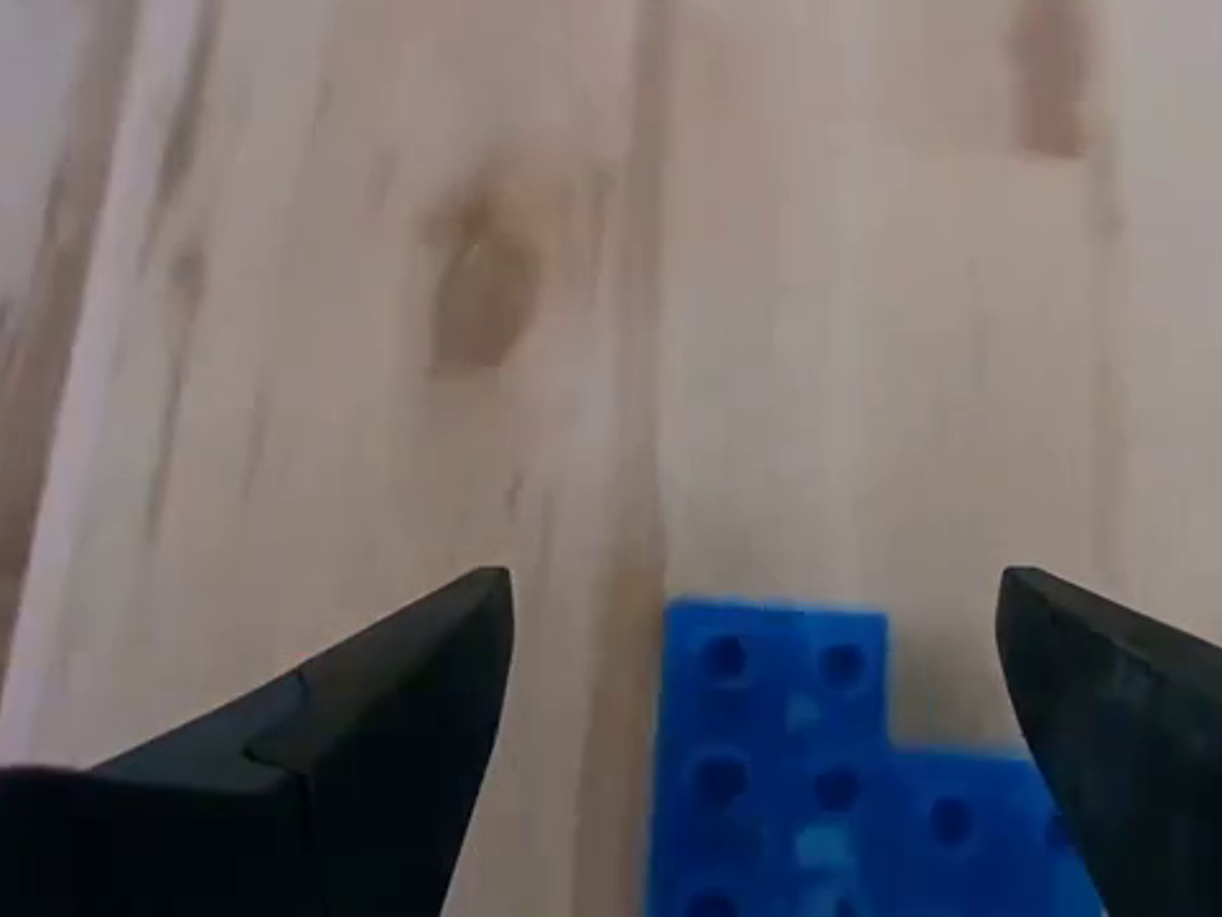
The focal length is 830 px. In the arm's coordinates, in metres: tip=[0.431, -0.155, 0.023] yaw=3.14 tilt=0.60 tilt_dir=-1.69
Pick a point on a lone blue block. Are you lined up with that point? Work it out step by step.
Lone blue block: at (823, 767)
Spot straight below the gripper: (749, 616)
Gap right in the picture: about 0.010 m
Gap up in the picture: about -0.022 m
Picture right, in the arm's axes = (cos(yaw), sin(yaw)) = (cos(3.14), sin(3.14)) = (-1.000, 0.002)
Picture up, in the arm's axes = (-sin(yaw), cos(yaw)) = (-0.002, -1.000)
Move = gap right * picture right + gap up * picture up = 0.010 * (-1.000, 0.002) + (-0.022) * (-0.002, -1.000) = (-0.010, 0.022) m
Goal = tip + move = (0.431, -0.155) + (-0.010, 0.022) = (0.421, -0.133) m
Distance to move = sqrt((-0.010)^2 + 0.022^2) = 0.024 m
Lined up (within 0.02 m)? 0.024 >= 0.02, so no
